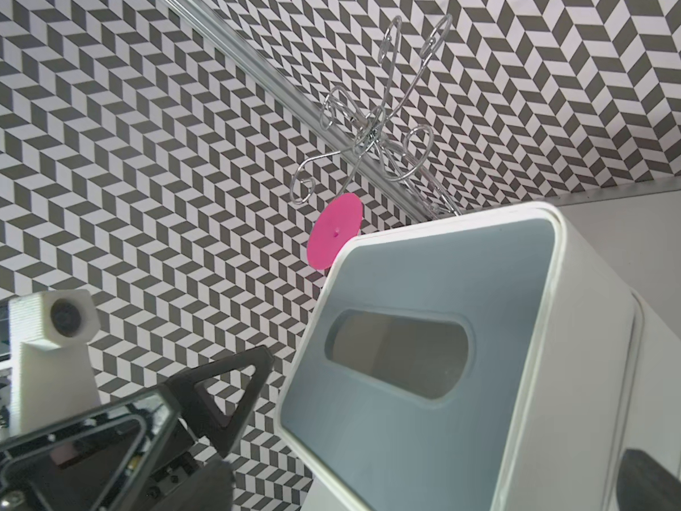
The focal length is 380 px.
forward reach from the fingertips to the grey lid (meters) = 0.042
